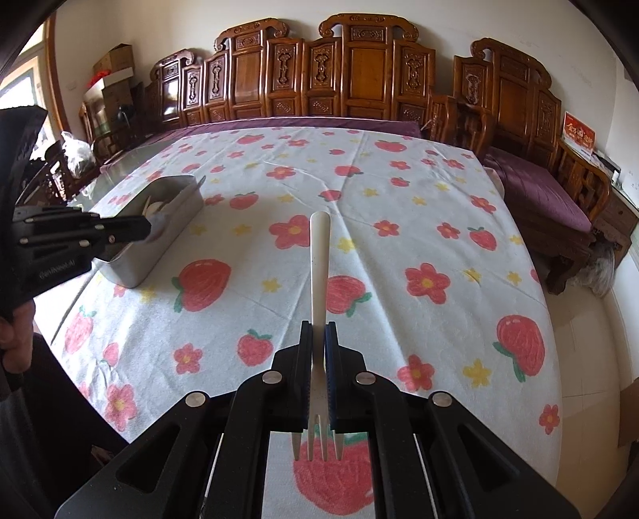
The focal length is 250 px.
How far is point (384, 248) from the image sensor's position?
11.83 inches

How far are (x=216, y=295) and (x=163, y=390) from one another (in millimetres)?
124

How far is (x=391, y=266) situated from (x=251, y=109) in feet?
4.743

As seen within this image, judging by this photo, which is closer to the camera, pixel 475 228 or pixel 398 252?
pixel 398 252

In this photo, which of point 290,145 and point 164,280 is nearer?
point 164,280

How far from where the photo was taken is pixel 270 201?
0.382 metres

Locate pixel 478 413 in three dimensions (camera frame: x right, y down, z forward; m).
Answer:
(0.146, 0.131, 0.159)

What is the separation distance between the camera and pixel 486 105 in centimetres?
83.7

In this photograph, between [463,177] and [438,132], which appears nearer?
[463,177]

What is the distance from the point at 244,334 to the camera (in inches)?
9.06

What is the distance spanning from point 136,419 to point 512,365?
0.388 meters

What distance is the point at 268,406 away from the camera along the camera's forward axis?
0.069 metres

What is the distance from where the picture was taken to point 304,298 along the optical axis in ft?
0.838

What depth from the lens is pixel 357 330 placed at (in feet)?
0.750

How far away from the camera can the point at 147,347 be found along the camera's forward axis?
216 mm

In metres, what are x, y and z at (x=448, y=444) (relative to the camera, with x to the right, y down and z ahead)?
(0.034, 0.045, 0.045)

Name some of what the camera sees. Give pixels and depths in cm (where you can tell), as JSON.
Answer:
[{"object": "white plastic fork", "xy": [320, 264]}, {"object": "box", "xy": [160, 240], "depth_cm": 30.1}, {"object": "white cloth", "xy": [399, 224], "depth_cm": 33.2}]

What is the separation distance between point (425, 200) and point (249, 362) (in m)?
0.355
